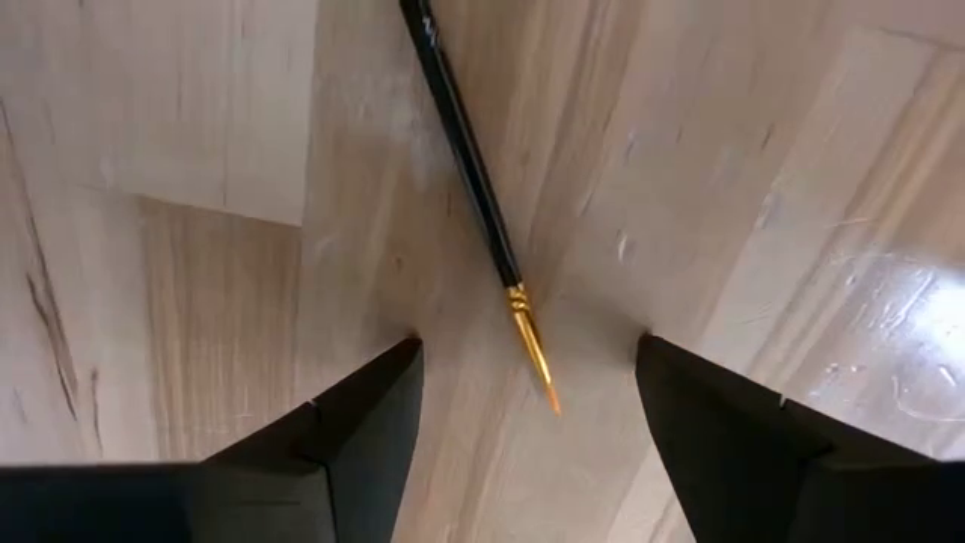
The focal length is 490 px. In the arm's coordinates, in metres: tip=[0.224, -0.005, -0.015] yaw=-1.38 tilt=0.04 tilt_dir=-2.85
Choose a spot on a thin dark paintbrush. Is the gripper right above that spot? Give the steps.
Thin dark paintbrush: pixel (450, 113)
Where the gripper would land: (541, 354)
Error right in the image ≈ -0.019 m
Error up in the image ≈ 0.051 m
Image right, in the arm's axes = (cos(yaw), sin(yaw)) = (cos(-1.38), sin(-1.38)) = (0.190, -0.982)
Image up, in the arm's axes = (-sin(yaw), cos(yaw)) = (0.982, 0.190)
Move = error right * image right + error up * image up = -0.019 * (0.190, -0.982) + 0.051 * (0.982, 0.190) = (0.046, 0.028) m
New position = tip + move = (0.224, -0.005) + (0.046, 0.028) = (0.270, 0.023) m
Length of the move = sqrt(0.046^2 + 0.028^2) = 0.054 m
Lined up (within 0.02 m)? 0.054 >= 0.02, so no
